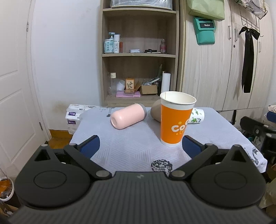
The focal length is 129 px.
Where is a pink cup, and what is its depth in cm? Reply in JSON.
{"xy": [128, 115], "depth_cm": 39.9}
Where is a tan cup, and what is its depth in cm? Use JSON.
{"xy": [156, 111], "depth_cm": 42.7}
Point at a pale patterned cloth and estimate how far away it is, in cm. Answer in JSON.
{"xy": [131, 143], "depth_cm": 34.1}
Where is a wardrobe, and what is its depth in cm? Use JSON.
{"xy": [224, 69], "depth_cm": 72.7}
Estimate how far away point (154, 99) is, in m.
0.899
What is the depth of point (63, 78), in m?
1.099
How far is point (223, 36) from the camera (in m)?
0.632
